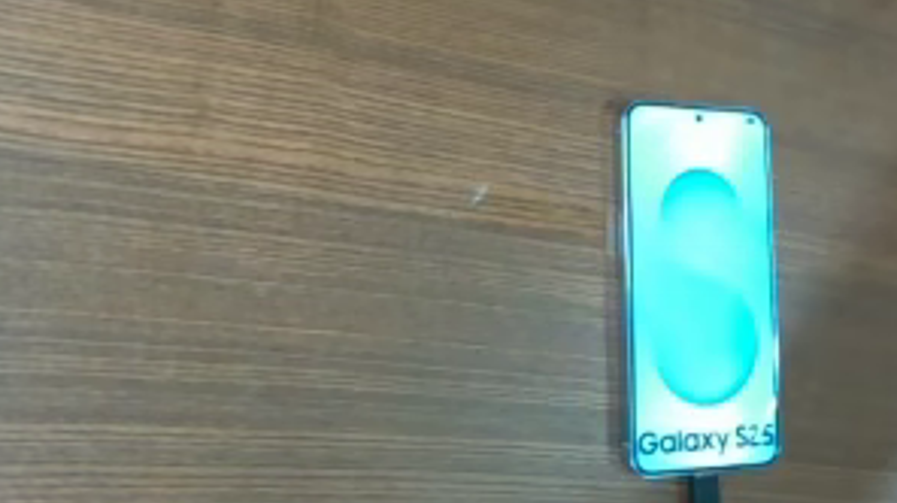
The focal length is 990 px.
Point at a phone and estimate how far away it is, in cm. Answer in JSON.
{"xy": [698, 149], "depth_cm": 39.8}
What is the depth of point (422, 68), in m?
0.367
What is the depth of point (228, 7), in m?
0.342
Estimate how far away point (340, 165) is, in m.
0.350
